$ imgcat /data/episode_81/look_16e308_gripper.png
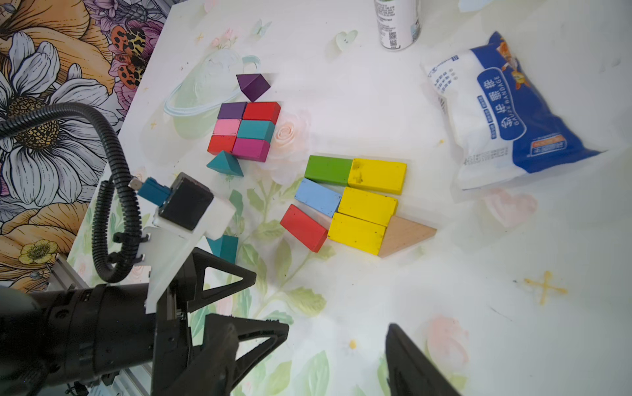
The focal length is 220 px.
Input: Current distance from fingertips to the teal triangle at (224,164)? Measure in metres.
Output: approximately 0.304m
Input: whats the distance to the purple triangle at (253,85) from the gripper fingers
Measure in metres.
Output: approximately 0.369m
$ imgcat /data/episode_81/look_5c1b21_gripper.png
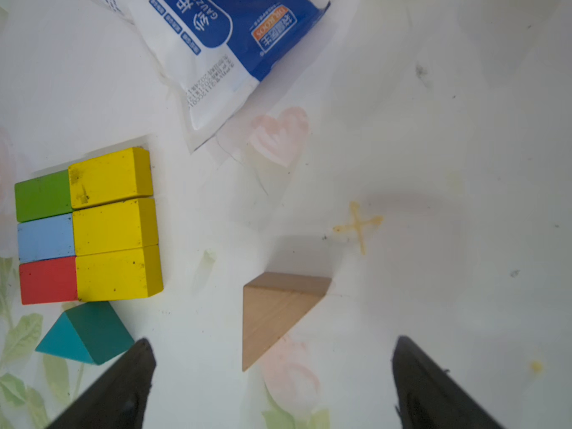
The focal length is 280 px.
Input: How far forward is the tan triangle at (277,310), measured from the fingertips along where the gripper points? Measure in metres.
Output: approximately 0.036m
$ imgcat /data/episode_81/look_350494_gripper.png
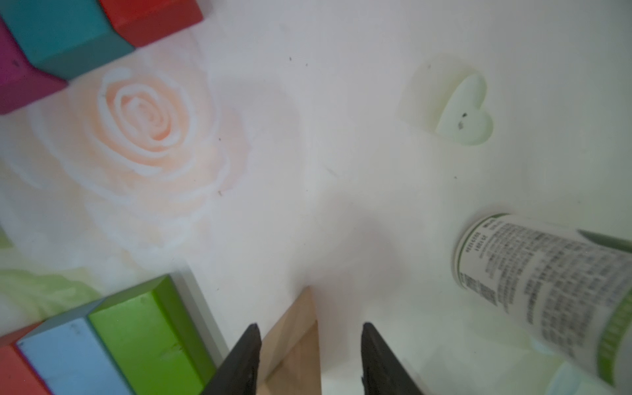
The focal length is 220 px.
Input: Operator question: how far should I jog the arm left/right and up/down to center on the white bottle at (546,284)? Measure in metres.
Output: right 0.093m and up 0.023m
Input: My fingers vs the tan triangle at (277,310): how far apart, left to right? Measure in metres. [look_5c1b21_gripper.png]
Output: right 0.002m
